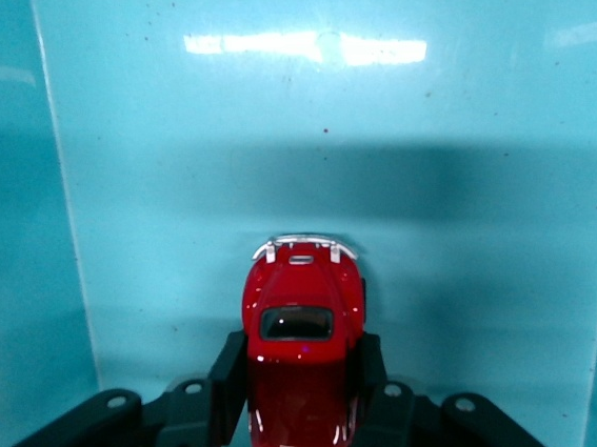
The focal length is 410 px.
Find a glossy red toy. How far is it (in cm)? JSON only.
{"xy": [303, 303], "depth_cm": 13.8}
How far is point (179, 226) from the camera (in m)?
0.166
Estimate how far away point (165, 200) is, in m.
0.164
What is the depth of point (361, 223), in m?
0.161
